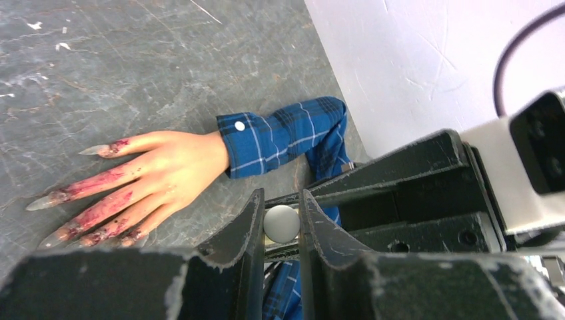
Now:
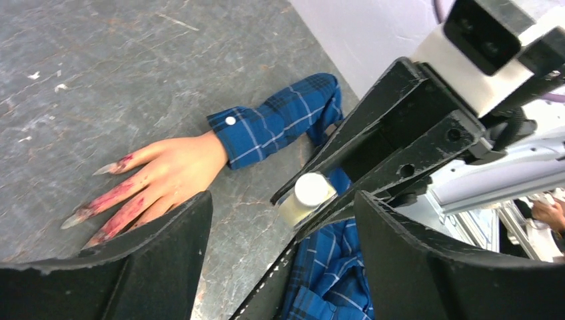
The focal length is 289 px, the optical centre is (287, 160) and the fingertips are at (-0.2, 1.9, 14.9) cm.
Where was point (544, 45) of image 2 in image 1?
out of view
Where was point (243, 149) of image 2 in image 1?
[247, 159]
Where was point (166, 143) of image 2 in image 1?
[168, 135]
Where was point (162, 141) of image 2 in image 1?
[163, 132]
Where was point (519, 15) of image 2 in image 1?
out of view
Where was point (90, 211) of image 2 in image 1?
[66, 196]
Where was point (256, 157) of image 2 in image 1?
[258, 169]
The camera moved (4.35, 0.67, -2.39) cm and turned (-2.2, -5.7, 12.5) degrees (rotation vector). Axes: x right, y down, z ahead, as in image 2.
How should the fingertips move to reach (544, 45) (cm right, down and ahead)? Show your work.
In image 1: out of view, so can't triangulate
Estimated depth: about 13.5 cm
Right of the camera: about 12.1 cm
Down from the camera: about -5.5 cm
Offset = (right, down, depth) - fingertips = (12.1, -5.5, 13.5) - (-0.2, 1.9, 14.9) = (12.3, -7.4, -1.4) cm
Would the fingertips close on that exact spot? no
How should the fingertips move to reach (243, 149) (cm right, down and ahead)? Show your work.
In image 1: (247, 159)
Lens distortion: small
Without the rotation = (247, 159) rotated by (2.2, 5.7, -12.5) degrees = (275, 154)
Parallax in x = 275 - 243 = 32 px
Pixels from centre = 275 - 287 = -12 px
Depth = (focal length * move right - pixels from centre * move ahead) / parallax = (289 * 4.35 - (-12) * (-2.39)) / 32 = (1257.15 - 28.68) / 32 = 1228.47 / 32 = 38.4 cm
Right of the camera = (x - centre x) * depth / focal length = (243 - 287) * 38.4 / 289 = -5.8 cm
Down from the camera = (y - centre y) * depth / focal length = (149 - 160) * 38.4 / 289 = -1.5 cm
Offset = (right, down, depth) - fingertips = (-5.8, -1.5, 38.4) - (-0.2, 1.9, 14.9) = (-5.6, -3.4, 23.5) cm
Would the fingertips close on that exact spot? no
